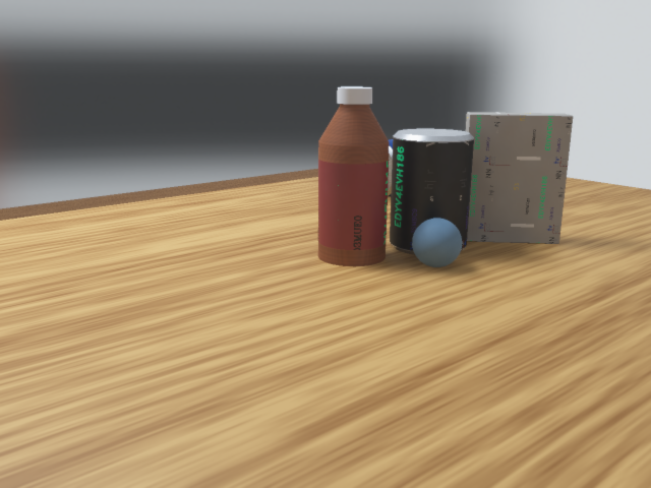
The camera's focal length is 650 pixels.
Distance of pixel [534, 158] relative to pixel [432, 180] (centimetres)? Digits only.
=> 12
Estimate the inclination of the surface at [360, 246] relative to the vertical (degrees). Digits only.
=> 1
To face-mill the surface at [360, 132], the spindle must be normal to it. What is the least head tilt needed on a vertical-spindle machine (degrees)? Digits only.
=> 59
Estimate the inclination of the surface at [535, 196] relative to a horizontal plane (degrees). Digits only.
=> 90
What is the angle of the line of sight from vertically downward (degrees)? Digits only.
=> 74
